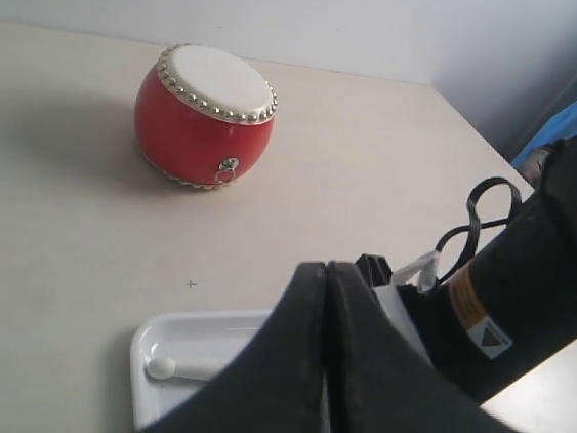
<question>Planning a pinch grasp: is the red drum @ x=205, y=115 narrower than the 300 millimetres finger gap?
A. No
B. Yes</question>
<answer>B.</answer>
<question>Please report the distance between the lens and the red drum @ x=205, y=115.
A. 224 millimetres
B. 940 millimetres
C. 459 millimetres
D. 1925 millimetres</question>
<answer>C.</answer>
